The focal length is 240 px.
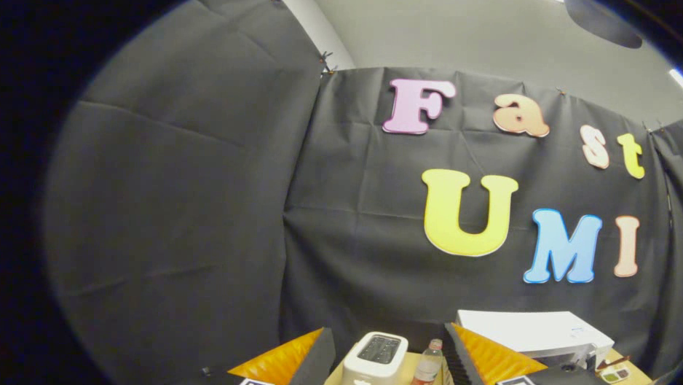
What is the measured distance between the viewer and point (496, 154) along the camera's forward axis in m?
0.736

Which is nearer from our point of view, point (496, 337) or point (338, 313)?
point (496, 337)

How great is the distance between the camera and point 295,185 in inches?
36.63

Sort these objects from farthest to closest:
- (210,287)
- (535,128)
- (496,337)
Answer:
(535,128), (210,287), (496,337)

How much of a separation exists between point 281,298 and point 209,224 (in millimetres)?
471

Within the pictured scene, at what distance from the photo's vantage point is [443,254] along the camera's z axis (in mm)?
707

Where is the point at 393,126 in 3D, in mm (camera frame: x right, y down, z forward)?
(201, -312, 907)

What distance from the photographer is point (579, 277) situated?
0.489 meters

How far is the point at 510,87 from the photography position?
2.528 ft

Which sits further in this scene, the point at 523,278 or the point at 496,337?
the point at 523,278

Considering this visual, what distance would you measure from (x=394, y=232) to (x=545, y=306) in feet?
2.333

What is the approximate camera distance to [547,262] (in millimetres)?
572

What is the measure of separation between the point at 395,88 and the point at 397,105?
0.367 feet

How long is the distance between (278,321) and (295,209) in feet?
1.682

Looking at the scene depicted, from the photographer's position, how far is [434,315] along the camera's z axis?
2.132 ft

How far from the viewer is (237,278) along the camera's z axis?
0.643m

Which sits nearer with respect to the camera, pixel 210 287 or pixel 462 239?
pixel 210 287

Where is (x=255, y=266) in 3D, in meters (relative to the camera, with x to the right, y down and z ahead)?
(-0.303, 0.268, 0.716)

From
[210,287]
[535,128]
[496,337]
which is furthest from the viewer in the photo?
[535,128]

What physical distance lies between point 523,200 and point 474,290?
0.426m

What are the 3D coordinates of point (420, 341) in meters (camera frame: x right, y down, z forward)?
(0.263, 0.606, 0.640)

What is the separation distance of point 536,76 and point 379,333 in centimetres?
285.2

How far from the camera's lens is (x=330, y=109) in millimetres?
1000
